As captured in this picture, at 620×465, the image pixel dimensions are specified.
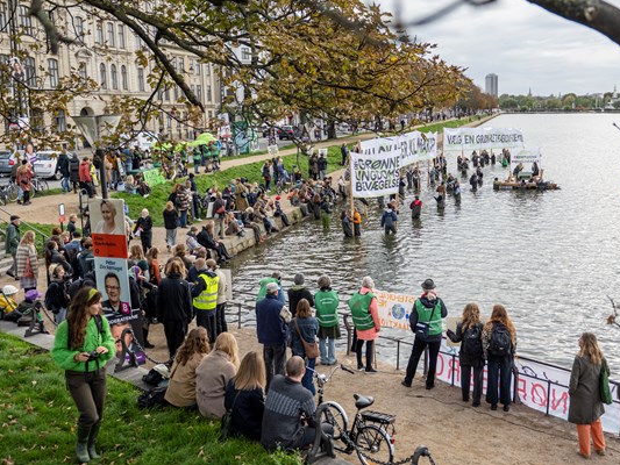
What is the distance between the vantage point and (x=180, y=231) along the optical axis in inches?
1193

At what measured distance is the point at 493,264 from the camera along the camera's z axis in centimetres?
2653

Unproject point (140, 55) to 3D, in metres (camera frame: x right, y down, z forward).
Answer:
(-2.78, -2.91, 11.82)

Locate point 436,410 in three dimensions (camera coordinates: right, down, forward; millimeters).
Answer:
(2035, 2865, 11337)

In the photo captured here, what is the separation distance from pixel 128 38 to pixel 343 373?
184ft

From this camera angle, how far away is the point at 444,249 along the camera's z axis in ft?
96.8

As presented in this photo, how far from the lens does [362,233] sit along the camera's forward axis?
33951 millimetres

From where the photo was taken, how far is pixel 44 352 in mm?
11807

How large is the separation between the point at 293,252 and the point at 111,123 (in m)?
17.3

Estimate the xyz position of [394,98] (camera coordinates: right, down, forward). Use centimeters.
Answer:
(113, -179, 944)

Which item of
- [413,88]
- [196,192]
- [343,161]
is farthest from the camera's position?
[343,161]

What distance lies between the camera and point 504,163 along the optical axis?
218 ft

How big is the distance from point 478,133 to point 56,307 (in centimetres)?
3886

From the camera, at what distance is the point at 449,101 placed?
951cm

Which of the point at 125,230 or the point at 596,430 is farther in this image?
the point at 125,230

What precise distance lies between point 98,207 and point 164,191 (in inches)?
989

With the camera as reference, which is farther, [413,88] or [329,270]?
[329,270]

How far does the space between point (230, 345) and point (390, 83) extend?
391 cm

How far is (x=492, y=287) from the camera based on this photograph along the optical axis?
23026 millimetres

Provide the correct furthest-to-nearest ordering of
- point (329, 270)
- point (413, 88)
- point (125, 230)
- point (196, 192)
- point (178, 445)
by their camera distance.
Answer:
point (196, 192)
point (329, 270)
point (125, 230)
point (413, 88)
point (178, 445)

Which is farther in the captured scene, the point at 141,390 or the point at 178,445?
the point at 141,390

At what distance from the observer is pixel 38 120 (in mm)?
13470

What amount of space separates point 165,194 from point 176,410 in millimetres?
27649
